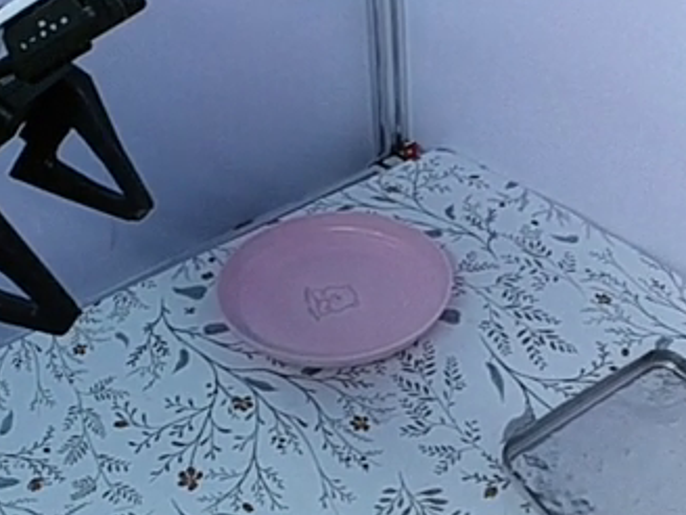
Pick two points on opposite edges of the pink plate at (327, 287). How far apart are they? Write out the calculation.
Real size ≈ 19.6 cm
Edge pixels: (218, 288), (450, 288)
Size in pixels = 450 − 218 = 232 px
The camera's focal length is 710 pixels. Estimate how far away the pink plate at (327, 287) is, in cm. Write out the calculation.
Depth = focal length × real size / size in pixels = 710 × 19.6 / 232 = 60.0 cm
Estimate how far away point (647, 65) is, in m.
0.52
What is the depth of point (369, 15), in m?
0.75
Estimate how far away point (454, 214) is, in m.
0.69
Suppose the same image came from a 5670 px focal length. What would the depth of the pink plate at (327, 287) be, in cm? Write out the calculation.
Depth = focal length × real size / size in pixels = 5670 × 19.6 / 232 = 479.0 cm
